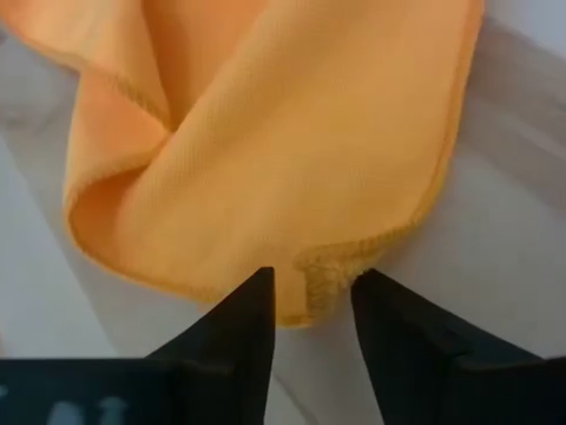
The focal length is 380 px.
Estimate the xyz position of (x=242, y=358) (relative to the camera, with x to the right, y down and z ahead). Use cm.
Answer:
(-0.7, 2.4, 6.2)

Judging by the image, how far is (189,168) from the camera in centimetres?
13.9

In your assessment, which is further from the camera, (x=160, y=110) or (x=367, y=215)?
(x=160, y=110)

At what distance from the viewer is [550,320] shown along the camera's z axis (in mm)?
101

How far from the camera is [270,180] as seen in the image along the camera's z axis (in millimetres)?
131

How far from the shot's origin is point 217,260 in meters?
0.131

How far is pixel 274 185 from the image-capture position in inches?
5.14

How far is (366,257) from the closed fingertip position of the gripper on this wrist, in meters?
0.019

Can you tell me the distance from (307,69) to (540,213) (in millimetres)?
86

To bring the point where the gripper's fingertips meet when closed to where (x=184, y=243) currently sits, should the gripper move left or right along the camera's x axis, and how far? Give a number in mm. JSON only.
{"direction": "left", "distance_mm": 43}

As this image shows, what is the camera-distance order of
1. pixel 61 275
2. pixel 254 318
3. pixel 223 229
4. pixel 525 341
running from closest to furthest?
pixel 254 318 → pixel 525 341 → pixel 223 229 → pixel 61 275

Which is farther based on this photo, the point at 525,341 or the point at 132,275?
the point at 132,275

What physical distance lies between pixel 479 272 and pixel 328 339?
0.156 ft

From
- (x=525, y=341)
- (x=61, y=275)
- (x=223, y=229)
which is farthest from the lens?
(x=61, y=275)

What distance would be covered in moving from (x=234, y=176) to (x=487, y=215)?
0.082 metres

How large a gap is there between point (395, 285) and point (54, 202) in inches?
6.02

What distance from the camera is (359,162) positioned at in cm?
12.4

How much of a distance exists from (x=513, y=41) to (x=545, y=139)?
0.120ft

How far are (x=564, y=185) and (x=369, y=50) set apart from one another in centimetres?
7.3

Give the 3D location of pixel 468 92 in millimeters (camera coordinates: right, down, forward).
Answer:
(60, -39, 125)

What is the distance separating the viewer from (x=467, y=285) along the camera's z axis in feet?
0.355

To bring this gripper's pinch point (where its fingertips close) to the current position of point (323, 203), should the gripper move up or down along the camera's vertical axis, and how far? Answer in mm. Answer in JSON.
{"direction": "up", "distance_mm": 23}

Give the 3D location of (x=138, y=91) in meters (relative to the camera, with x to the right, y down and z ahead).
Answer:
(-0.053, -0.045, 0.140)

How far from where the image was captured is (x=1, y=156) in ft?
0.627

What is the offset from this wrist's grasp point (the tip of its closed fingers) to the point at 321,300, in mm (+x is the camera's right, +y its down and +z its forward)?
(4, 7, 7)

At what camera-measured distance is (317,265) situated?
11.7cm
